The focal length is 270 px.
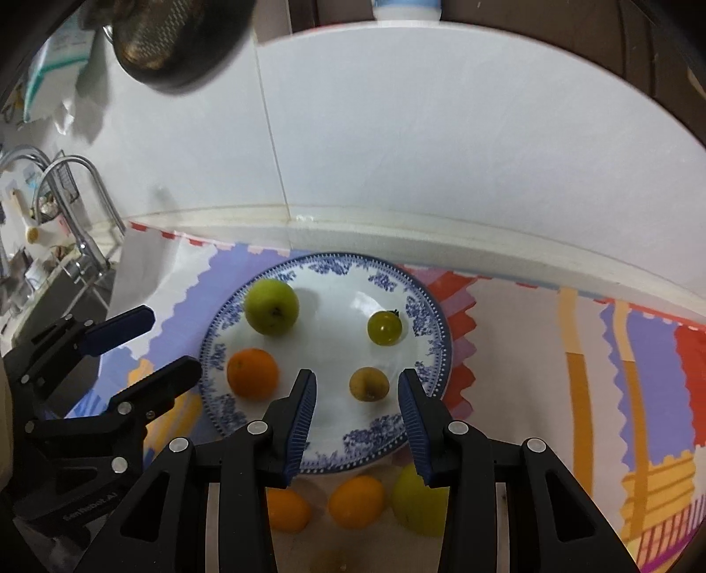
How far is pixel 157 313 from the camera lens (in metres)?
0.277

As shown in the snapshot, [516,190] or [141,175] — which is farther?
[141,175]

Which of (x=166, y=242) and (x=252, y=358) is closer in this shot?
(x=252, y=358)

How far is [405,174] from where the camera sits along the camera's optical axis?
225 millimetres

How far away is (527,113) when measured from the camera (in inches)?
5.65

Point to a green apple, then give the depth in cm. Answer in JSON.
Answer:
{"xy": [270, 307], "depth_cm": 21.5}

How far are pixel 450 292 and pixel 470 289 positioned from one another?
0.022 metres

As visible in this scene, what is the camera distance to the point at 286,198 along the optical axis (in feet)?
0.920

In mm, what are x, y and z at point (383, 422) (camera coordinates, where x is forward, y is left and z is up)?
(174, -18, -82)

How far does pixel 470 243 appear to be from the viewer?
245 millimetres

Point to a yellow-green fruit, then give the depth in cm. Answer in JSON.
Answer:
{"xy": [418, 507], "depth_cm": 11.0}

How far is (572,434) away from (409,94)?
304 millimetres

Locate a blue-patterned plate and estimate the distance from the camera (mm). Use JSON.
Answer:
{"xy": [336, 309], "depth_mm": 254}

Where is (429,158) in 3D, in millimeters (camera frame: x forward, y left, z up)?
(205, -63, 126)

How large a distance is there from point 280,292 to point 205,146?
8.33 inches

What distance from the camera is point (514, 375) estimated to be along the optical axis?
19.5 centimetres

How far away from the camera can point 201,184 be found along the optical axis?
0.952 ft

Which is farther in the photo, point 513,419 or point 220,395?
point 220,395

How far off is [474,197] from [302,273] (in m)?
0.188

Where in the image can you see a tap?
(69, 220)

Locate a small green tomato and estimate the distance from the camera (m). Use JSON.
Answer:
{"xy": [384, 327], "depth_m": 0.212}

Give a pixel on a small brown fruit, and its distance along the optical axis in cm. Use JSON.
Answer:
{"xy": [369, 384], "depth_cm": 17.3}

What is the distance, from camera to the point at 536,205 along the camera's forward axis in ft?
0.656
